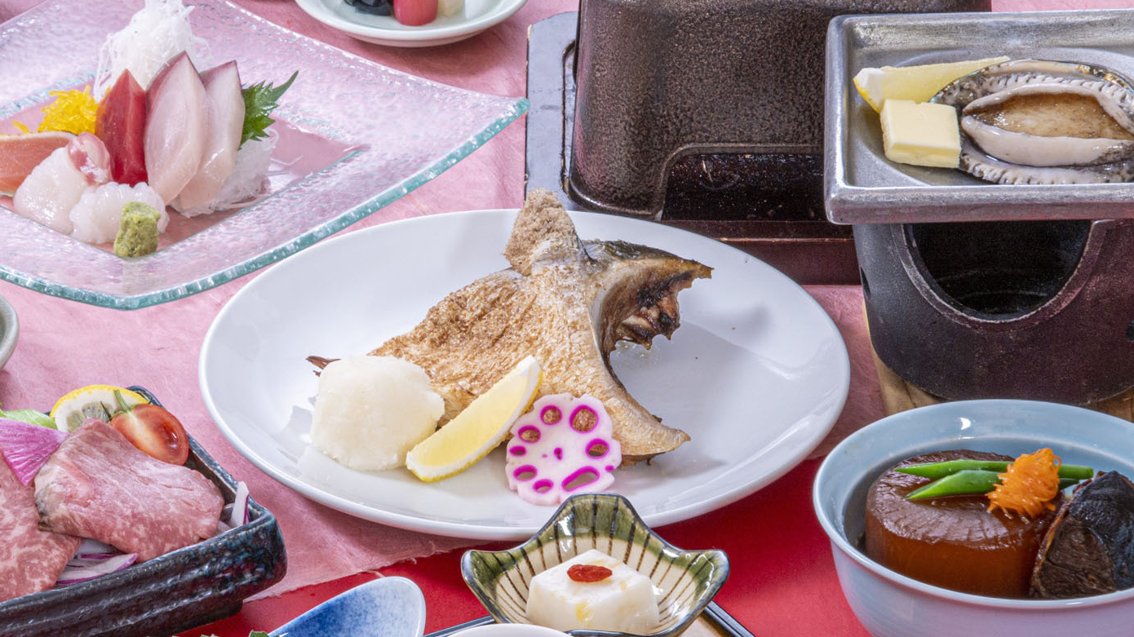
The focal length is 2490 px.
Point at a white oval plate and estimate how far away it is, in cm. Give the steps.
Position in the image: (411, 264)
Edge pixels: (201, 357), (842, 382)
Apparent size = √((842 - 201)² + (382 - 357)²) = 641 px
Real size ≈ 22.1 cm
Distance from the camera = focal length · real size / apparent size = 2490 · 22.1 / 641 = 85.8 cm
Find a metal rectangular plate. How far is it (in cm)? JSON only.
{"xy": [1082, 37], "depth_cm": 85.8}
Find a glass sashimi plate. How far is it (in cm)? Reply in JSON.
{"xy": [59, 50], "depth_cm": 104.3}
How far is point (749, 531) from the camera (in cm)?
81.7
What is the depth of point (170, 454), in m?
0.789
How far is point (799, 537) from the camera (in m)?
0.816
